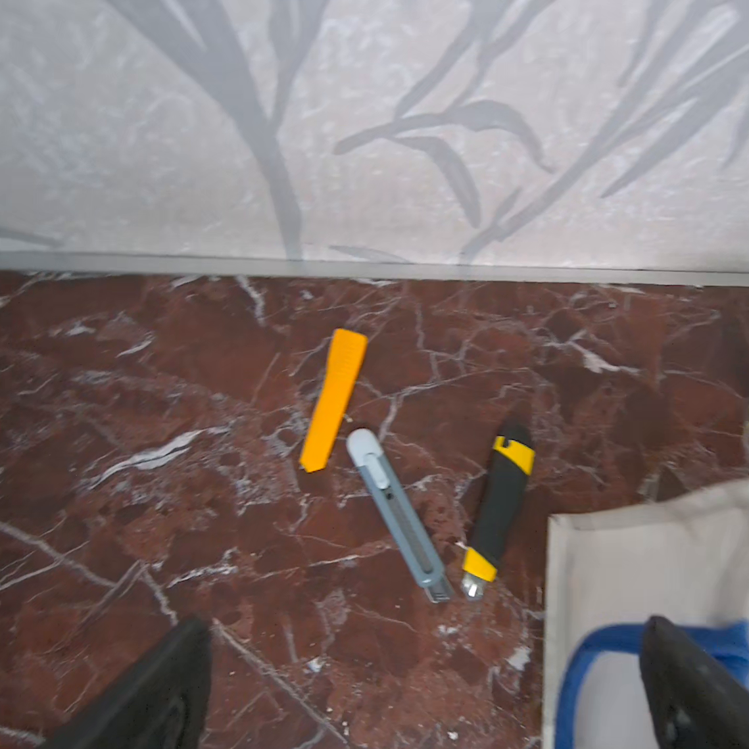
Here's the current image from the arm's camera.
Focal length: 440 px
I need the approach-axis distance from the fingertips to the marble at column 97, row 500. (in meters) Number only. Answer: 0.245
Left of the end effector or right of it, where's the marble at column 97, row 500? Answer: left
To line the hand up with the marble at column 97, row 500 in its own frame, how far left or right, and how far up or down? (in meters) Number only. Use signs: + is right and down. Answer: -0.293, 0.167
